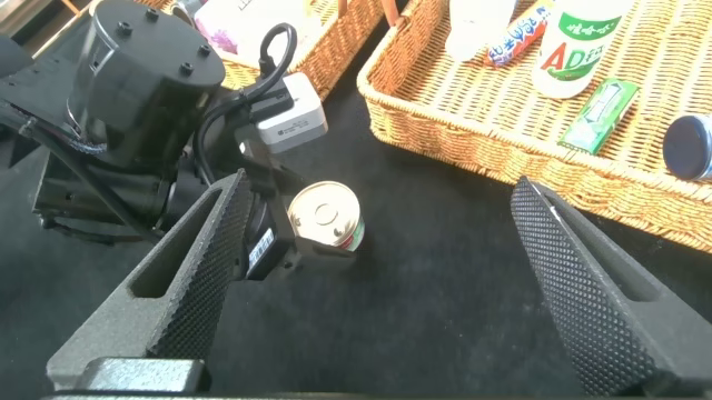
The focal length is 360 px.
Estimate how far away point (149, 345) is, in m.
0.069
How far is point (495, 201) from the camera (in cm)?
32.1
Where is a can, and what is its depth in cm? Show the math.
Pixel: (325, 209)
Edge pixels: (292, 201), (363, 223)
Size in the image = sqrt((363 - 292)^2 + (223 - 201)^2) = 74 px
Real size: about 6.8 cm
Depth = focal length * real size / size in the image = 360 * 6.8 / 74 = 33.1 cm
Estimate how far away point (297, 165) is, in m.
0.396
